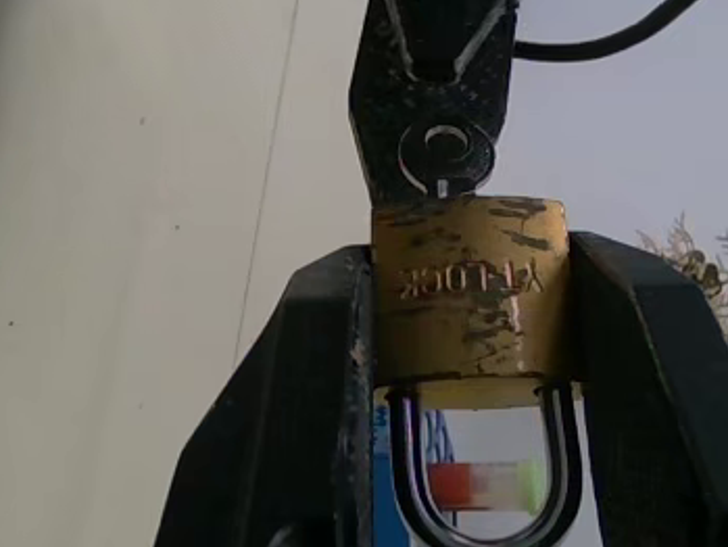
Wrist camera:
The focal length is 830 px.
Operator: Looking at this photo, is the brass padlock near (468,287) farther from the camera than the shackle near (482,485)? Yes or no?
Robot: No.
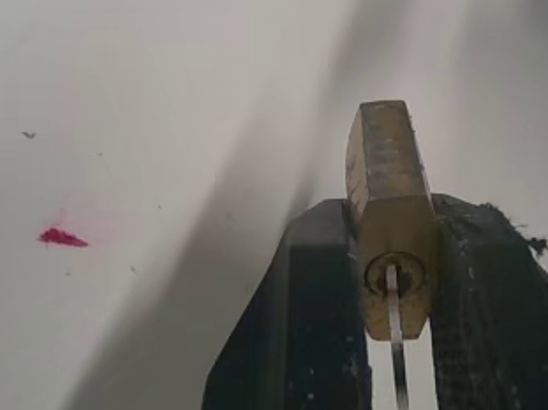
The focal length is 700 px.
Operator: Looking at this photo, is the thin silvery strip near (395,347) farther from the camera than the point at (136,25)? Yes or no?
Robot: No.
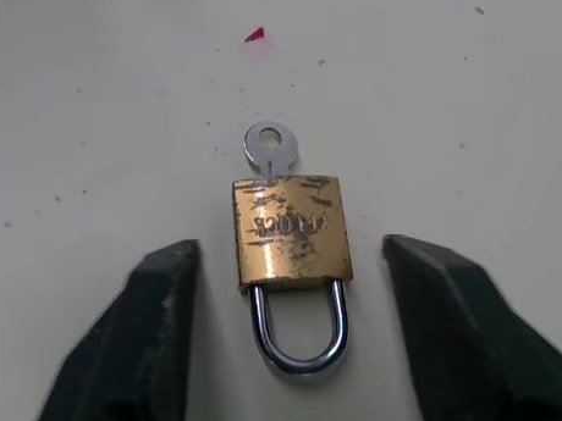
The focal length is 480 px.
Operator: Looking at this photo, is the point at (265,270) farther from the camera than the point at (307,114)? Yes or no?
Robot: No.
